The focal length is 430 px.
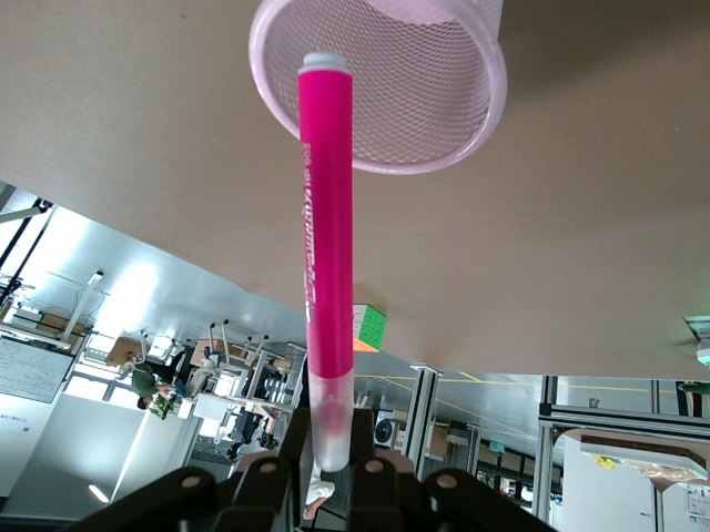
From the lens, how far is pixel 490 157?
0.30 m

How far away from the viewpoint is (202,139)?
1.188 feet

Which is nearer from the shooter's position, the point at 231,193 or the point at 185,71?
the point at 185,71

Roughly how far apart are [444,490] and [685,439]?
1.37m

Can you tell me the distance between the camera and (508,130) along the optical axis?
276 mm

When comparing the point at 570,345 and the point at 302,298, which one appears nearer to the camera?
the point at 570,345

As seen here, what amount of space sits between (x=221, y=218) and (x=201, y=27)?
0.27m

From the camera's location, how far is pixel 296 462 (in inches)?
4.92

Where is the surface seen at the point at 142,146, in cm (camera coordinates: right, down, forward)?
(-20.0, -11.5, 39.5)

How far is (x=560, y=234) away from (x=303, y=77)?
12.88 inches

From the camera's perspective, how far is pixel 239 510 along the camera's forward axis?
9.2 cm

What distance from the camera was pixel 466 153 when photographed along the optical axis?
165 millimetres

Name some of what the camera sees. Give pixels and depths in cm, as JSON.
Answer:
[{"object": "pink cup", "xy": [444, 144], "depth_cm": 17.3}, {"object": "pink marker", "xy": [324, 232], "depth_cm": 11.6}]

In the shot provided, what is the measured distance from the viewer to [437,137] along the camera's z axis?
0.580 feet

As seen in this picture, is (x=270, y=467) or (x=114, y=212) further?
(x=114, y=212)

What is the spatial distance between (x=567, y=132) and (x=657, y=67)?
0.188 ft

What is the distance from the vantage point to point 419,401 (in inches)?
39.32

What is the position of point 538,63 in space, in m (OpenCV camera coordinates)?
(0.096, -0.111, 0.228)
